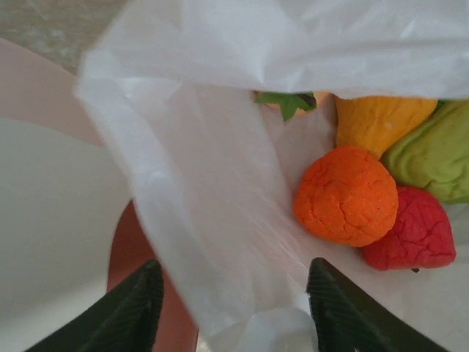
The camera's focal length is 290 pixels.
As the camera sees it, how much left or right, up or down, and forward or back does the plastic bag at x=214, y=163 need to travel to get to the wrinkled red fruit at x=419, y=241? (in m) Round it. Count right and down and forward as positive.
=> (+0.13, +0.05, +0.00)
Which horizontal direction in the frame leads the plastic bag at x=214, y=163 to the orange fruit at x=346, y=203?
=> right
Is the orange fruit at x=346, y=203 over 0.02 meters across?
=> Yes
